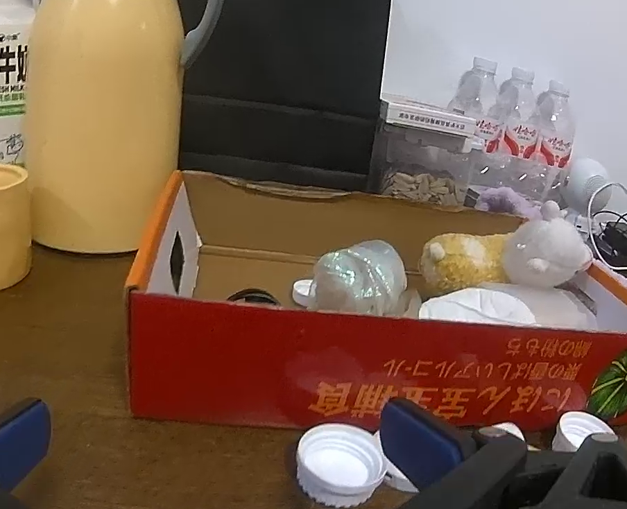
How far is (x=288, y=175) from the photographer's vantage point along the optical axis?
56.1cm

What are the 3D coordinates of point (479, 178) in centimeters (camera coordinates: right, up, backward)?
(22.4, 10.1, -66.4)

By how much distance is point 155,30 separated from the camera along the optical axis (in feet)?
1.215

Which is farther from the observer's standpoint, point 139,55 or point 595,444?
point 139,55

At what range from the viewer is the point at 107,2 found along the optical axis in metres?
0.345

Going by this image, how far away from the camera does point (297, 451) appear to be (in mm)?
215

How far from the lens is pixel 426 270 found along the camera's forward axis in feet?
1.313

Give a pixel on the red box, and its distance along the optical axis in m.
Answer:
(358,367), 0.234 m

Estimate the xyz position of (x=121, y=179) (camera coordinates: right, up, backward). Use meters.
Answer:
(-0.152, 0.061, -0.392)

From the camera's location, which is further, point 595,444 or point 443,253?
point 443,253

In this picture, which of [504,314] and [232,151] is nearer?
[504,314]

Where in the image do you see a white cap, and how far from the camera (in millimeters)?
(338, 465), 212 millimeters

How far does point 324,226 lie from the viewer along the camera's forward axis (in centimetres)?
45.0

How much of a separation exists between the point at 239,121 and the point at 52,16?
0.778 ft

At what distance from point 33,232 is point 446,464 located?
15.78 inches

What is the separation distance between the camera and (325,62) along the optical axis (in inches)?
20.68

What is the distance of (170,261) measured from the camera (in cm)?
30.2

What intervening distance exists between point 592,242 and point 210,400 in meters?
0.689

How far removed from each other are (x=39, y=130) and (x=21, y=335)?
0.181 metres
